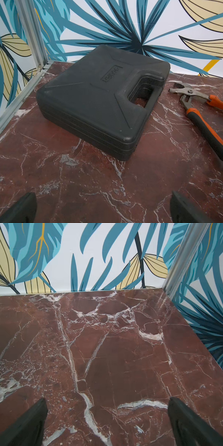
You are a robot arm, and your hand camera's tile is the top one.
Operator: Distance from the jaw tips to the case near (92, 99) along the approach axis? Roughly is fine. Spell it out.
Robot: One hundred fifty-three millimetres.
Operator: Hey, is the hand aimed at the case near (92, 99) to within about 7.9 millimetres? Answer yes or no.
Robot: No.
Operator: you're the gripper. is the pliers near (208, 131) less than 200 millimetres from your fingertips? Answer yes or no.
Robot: No.
